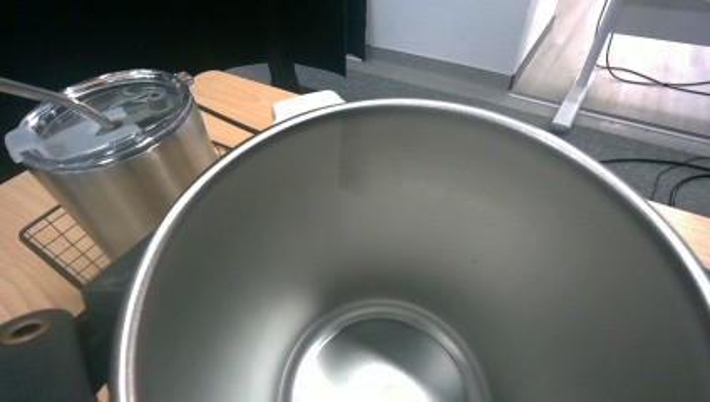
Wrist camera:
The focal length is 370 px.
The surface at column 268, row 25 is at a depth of 1471 millimeters.
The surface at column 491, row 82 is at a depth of 1684 millimeters.
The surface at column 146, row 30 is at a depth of 1111 millimeters.
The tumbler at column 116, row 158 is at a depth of 169 millimeters.
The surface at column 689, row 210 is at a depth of 1174 millimeters.
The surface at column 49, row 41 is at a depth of 930 millimeters.
